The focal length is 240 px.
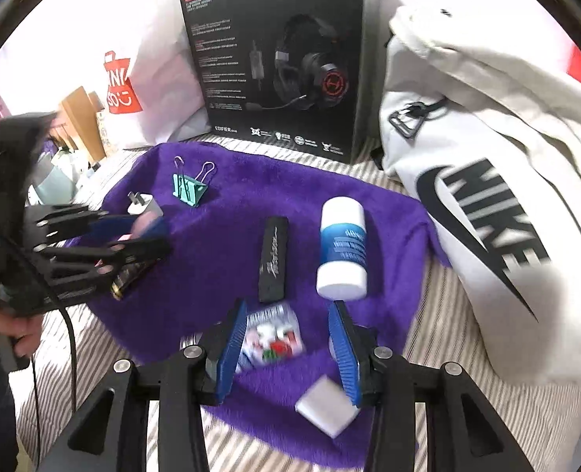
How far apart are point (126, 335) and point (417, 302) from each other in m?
0.234

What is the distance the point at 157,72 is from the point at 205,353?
1.046ft

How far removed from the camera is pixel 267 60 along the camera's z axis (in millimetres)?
206

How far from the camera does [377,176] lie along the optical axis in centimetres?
26.2

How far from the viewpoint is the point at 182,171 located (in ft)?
0.887

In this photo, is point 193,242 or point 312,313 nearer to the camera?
point 312,313

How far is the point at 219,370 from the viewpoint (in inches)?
2.63

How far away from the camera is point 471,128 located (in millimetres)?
133

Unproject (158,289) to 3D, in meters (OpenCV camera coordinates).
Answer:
(-0.121, 0.048, 0.194)

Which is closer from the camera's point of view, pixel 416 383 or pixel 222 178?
pixel 416 383

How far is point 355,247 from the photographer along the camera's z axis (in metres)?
0.169

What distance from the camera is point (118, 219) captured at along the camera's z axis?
0.172m

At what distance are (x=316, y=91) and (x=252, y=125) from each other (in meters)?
0.107

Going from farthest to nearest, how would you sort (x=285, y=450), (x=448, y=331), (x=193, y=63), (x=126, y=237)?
(x=193, y=63)
(x=126, y=237)
(x=448, y=331)
(x=285, y=450)

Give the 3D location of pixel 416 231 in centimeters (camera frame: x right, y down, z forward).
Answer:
(10.1, -0.4, 17.6)

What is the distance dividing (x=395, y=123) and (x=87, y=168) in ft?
3.315

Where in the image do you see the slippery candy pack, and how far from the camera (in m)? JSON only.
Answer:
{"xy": [273, 337], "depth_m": 0.136}

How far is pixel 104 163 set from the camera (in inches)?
13.84
